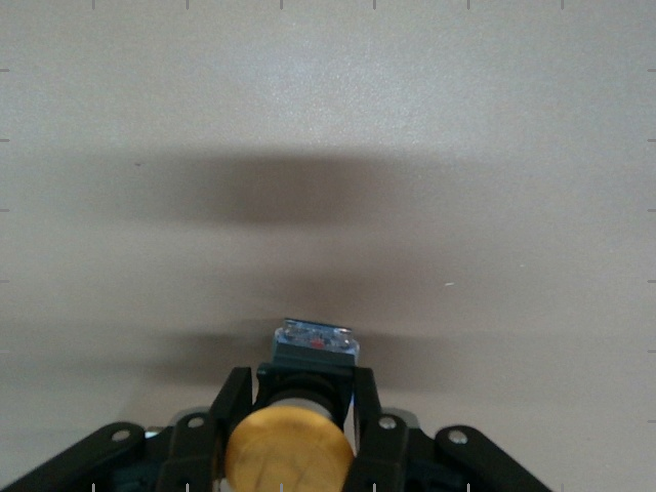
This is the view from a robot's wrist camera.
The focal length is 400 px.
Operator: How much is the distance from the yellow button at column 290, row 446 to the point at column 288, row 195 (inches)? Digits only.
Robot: 3.9
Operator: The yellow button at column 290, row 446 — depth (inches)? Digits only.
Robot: 4.4
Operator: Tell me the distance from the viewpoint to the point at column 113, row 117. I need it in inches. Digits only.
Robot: 6.4
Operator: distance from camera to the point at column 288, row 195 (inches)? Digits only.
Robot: 6.7
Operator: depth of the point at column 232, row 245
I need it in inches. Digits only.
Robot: 6.9
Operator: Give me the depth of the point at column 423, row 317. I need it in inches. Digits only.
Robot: 7.2
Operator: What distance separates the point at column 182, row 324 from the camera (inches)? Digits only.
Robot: 7.2
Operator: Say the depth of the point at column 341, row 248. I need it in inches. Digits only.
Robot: 6.9
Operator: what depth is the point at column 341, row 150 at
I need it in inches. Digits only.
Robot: 6.5
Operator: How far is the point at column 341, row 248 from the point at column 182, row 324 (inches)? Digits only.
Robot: 3.2
